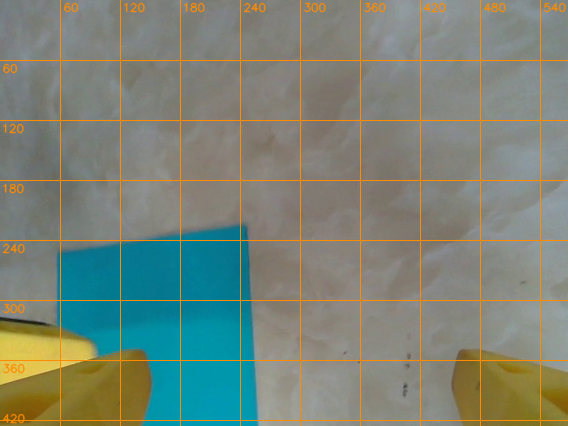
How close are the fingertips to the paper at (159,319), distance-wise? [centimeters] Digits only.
18.8

